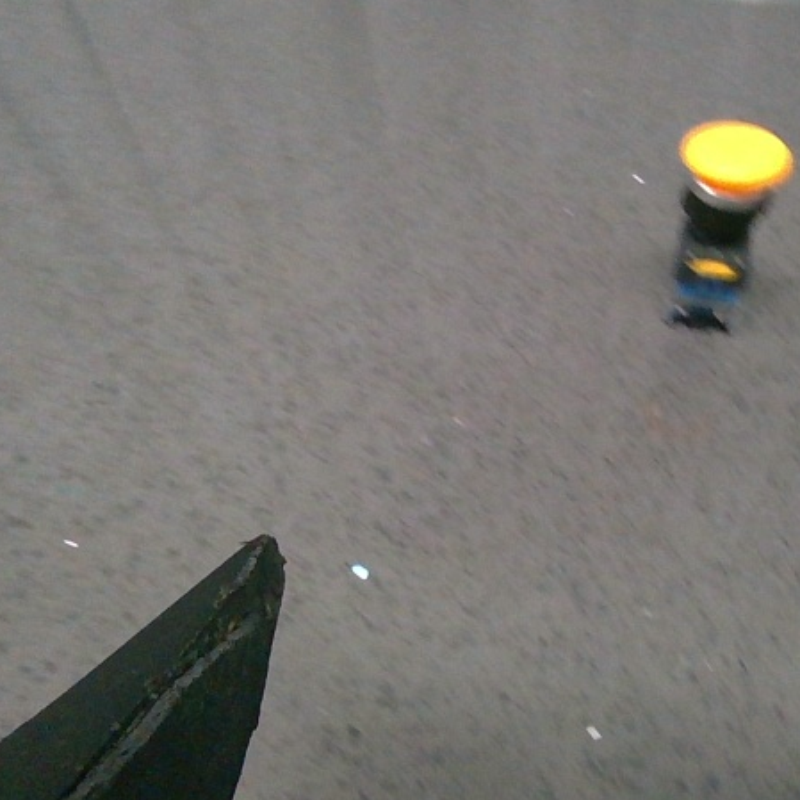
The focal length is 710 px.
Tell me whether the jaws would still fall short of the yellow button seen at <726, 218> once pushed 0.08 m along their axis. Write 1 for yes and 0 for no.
1
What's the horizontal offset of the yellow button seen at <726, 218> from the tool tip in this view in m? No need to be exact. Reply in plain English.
Close to 0.07 m right.
